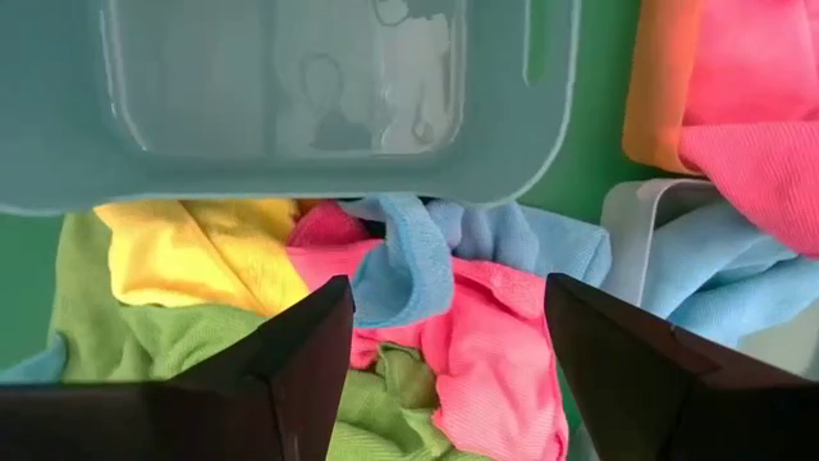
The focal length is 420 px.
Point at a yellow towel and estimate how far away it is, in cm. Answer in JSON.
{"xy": [197, 254], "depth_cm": 25.0}
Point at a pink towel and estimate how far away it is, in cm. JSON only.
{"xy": [484, 343], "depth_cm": 24.1}
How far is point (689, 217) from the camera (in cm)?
27.7
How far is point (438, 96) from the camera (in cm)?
29.8
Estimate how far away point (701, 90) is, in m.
0.294
